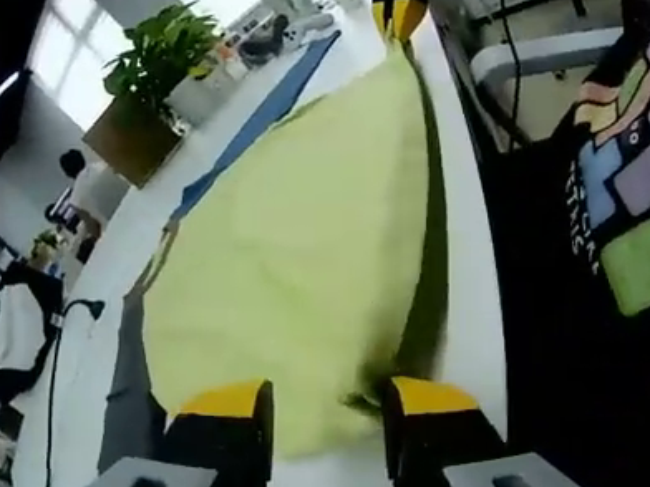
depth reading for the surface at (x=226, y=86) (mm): 876
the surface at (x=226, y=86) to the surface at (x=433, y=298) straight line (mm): 917
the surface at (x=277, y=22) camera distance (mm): 752
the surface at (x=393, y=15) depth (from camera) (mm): 273
